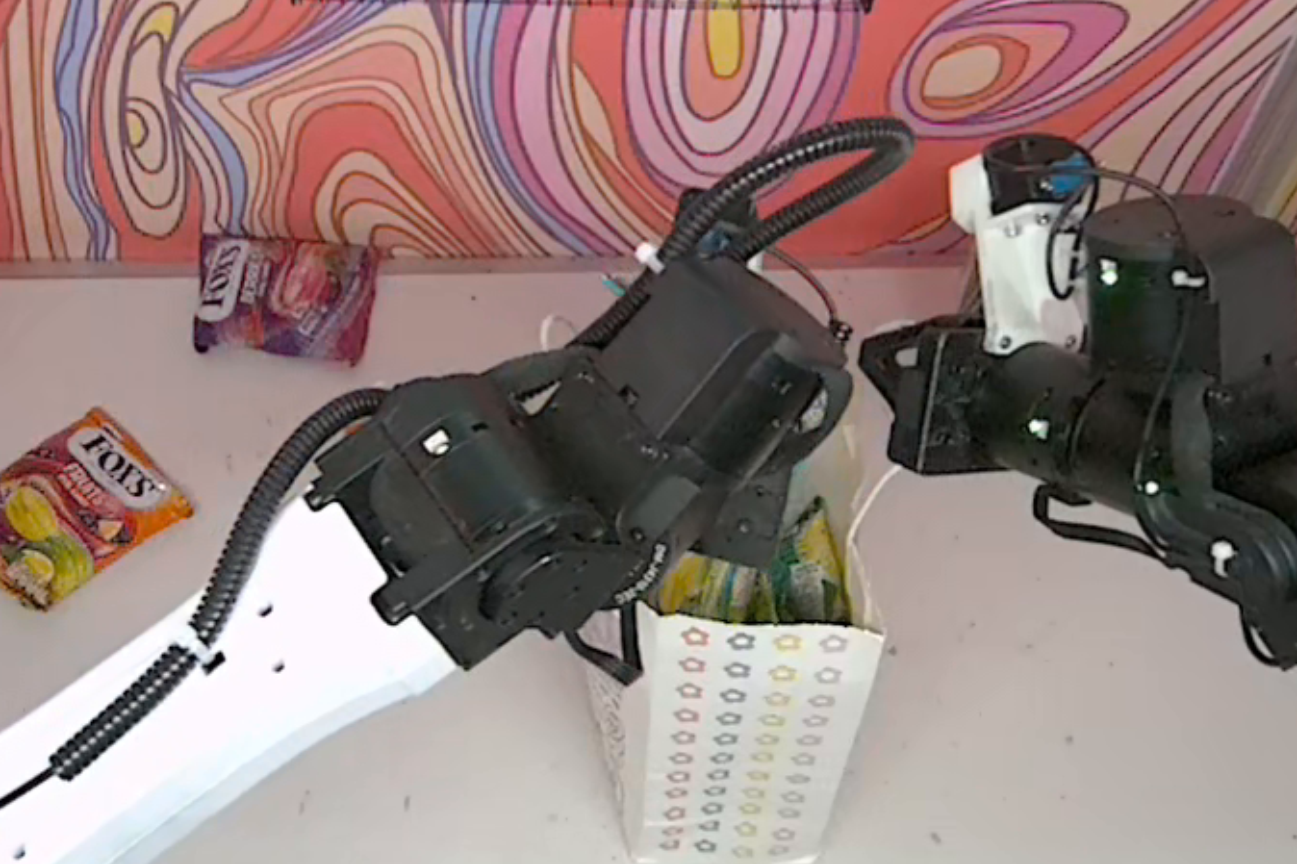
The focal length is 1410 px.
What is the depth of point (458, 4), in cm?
109.7
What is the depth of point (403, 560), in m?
0.426
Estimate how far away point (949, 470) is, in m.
0.621
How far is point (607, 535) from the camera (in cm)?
46.3
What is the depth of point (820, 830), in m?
0.862
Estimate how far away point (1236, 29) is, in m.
1.115
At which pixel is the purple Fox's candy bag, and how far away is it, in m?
(326, 308), 1.175 m
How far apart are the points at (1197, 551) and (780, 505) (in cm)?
15.3
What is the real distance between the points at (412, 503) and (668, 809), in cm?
47.8
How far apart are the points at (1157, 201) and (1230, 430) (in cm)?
9.6
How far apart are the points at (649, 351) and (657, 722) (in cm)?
36.3
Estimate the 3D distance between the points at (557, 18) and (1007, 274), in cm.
57.5
